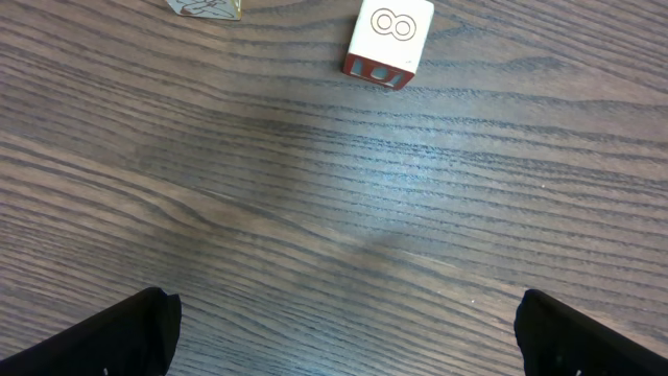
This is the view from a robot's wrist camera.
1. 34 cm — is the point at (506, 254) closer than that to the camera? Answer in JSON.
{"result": true}
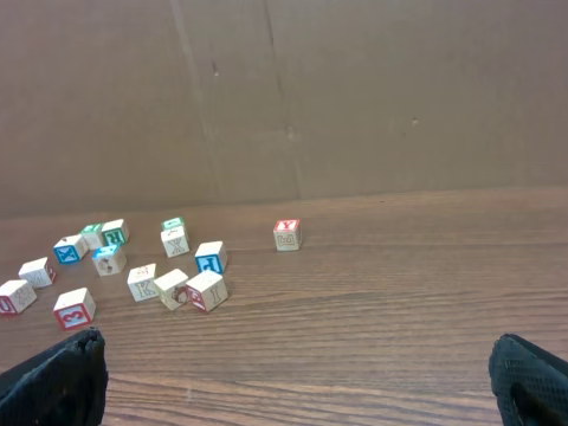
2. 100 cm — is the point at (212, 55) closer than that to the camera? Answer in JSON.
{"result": true}
